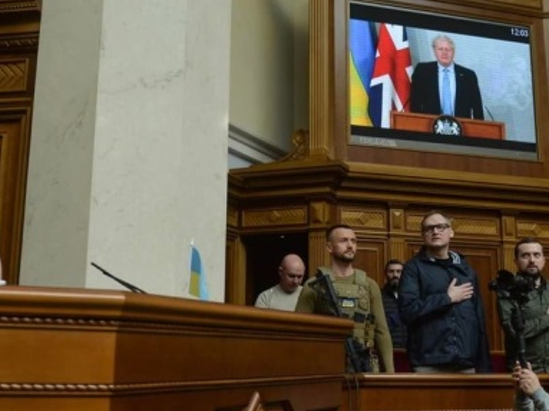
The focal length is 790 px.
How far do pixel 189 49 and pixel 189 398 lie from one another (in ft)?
7.31

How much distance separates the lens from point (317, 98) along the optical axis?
23.6 ft

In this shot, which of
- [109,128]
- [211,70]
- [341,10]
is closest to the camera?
[109,128]

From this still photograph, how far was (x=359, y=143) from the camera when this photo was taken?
734 centimetres

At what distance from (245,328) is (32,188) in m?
1.87

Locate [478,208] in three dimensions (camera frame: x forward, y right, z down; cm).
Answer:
(744, 186, 3)

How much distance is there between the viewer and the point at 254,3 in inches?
310

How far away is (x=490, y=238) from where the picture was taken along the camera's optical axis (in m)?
7.45

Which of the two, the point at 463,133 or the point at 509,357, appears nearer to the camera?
the point at 509,357

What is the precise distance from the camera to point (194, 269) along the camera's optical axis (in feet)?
11.0

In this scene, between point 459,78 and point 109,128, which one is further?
point 459,78

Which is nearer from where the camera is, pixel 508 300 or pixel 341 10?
pixel 508 300

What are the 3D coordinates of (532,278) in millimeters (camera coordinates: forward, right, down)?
(3979, 1259, 358)

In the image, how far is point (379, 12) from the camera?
7706 millimetres

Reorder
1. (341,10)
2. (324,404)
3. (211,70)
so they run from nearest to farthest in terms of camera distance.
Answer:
(324,404) → (211,70) → (341,10)

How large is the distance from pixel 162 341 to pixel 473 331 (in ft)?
9.30

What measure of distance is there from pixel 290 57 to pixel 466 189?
8.06 ft

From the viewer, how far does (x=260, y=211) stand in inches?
282

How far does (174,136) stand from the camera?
316 cm

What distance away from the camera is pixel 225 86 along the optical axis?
3.86 m

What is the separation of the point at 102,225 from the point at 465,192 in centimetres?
499

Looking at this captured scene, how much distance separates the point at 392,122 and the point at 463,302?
12.8 ft

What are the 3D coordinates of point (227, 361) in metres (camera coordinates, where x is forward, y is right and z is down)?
(1.49, -0.09, 0.29)
